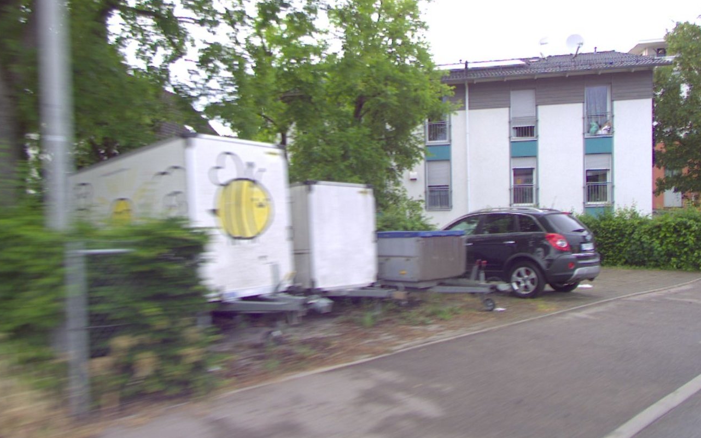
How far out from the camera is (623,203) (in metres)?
23.6

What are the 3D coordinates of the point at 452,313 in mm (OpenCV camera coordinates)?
(1508, 1354, 8185)

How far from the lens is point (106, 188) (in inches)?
288

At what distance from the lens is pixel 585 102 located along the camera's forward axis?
23737 millimetres

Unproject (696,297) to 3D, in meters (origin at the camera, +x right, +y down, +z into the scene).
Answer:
(6.68, 1.46, 10.91)

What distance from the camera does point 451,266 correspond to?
959 centimetres

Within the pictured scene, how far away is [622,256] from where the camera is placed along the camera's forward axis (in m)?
19.0

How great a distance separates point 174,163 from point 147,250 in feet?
8.03

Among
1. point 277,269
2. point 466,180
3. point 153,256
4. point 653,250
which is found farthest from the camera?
point 466,180

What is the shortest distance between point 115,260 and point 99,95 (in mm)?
5465

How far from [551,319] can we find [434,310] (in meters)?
1.68

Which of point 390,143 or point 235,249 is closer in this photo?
point 235,249

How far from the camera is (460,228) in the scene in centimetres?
985

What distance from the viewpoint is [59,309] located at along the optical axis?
392 cm

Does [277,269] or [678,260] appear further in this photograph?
[678,260]

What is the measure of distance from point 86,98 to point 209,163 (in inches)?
139

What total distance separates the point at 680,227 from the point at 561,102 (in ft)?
26.3

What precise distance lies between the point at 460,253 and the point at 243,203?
15.0 feet

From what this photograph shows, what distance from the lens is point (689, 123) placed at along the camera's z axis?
26.9 meters

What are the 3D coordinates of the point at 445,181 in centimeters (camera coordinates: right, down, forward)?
(424, -160, 2484)

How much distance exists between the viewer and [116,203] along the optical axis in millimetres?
7140

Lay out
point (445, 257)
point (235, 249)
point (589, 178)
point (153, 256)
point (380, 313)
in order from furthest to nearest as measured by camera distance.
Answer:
point (589, 178) > point (445, 257) > point (380, 313) > point (235, 249) > point (153, 256)

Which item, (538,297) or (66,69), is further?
(538,297)
